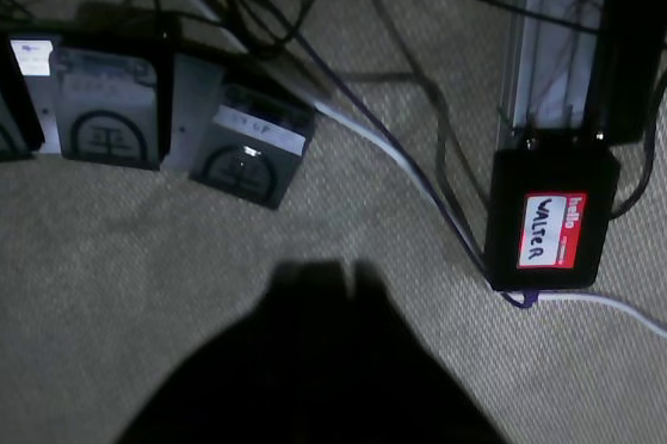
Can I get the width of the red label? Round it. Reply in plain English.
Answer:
It's about 0.05 metres across.
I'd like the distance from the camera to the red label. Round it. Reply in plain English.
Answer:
I'd estimate 0.59 metres.
